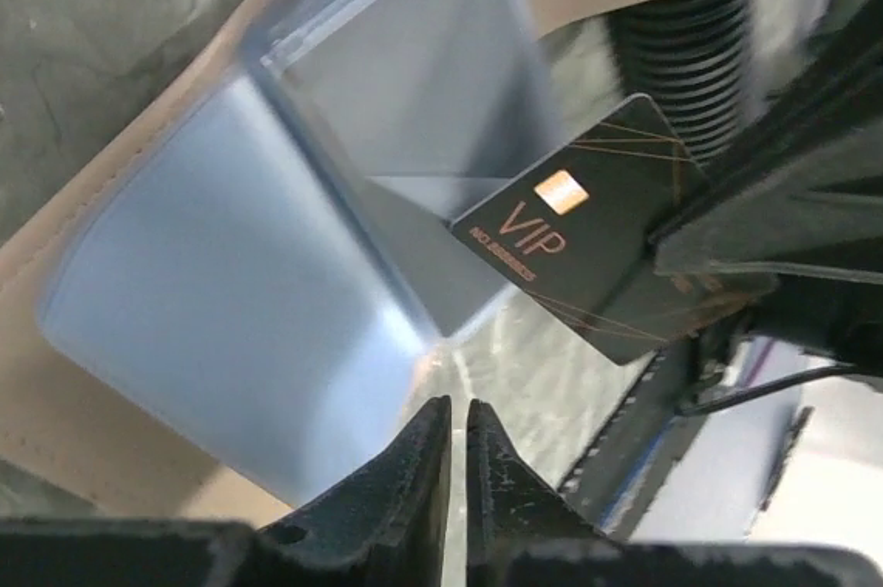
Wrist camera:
Would moving the gripper 2.4 cm in its pointing direction leave it still before the black credit card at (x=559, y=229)?
Answer:
Yes
left or right for the black credit card
Answer:
Right
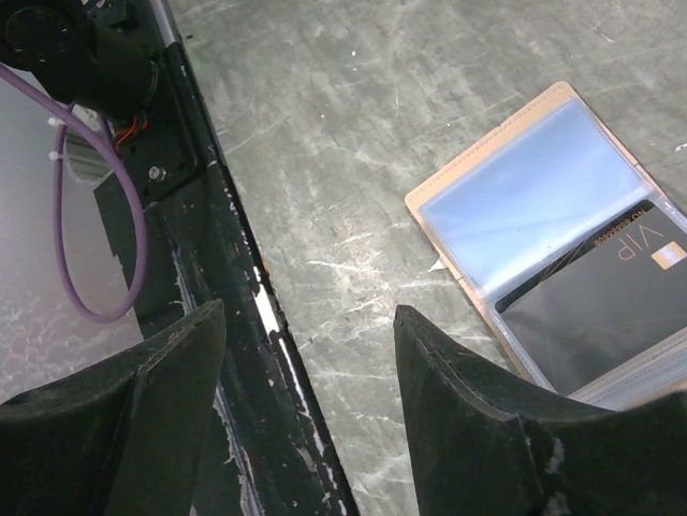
Would moving the gripper 1.9 cm in its pointing direction leave it still before the card at (x=637, y=284)?
Answer:
Yes
left or right for the card at (x=637, y=284)
Answer:
Right
